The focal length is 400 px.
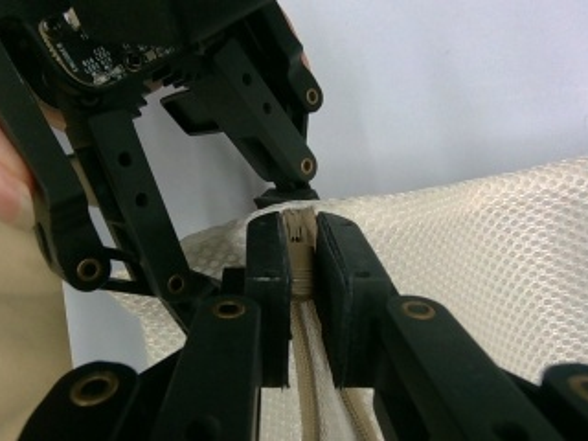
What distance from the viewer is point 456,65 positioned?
0.203m

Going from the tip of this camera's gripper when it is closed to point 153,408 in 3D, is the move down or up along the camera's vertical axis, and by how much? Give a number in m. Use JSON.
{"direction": "down", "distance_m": 0.021}

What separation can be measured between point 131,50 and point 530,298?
17.6 centimetres

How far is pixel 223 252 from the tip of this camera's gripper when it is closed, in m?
0.022

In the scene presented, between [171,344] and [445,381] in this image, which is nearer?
[445,381]

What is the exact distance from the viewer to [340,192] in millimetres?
187

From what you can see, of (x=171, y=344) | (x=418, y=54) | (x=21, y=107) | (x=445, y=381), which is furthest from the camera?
(x=418, y=54)

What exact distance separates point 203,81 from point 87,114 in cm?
4.3

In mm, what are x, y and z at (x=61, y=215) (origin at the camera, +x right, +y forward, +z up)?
(-57, 94, 1)

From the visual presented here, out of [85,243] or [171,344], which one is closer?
[85,243]

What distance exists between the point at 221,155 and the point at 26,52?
0.325 ft

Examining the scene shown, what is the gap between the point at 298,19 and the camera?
20.1cm

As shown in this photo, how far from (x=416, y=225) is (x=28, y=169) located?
0.456 feet

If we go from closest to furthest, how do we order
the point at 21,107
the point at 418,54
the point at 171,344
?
the point at 21,107 → the point at 171,344 → the point at 418,54

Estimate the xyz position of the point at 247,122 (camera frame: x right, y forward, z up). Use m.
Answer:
(-0.016, 0.135, 0.033)

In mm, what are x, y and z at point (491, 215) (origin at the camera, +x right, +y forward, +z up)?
(82, 173, 2)

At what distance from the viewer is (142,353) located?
17.0 cm

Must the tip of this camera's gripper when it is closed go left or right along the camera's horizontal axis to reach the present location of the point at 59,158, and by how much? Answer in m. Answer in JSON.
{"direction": "left", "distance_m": 0.057}

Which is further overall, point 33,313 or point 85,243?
point 33,313

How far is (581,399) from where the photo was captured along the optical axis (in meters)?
0.054

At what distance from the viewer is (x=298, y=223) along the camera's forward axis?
9.7 cm

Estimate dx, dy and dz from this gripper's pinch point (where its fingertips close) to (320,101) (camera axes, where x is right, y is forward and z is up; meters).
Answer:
(0.010, 0.039, 0.051)

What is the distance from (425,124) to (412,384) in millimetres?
161

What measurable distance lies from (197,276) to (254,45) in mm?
85

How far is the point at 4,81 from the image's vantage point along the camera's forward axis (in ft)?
0.278

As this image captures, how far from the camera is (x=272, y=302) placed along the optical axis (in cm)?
7.3

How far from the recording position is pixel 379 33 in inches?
7.98
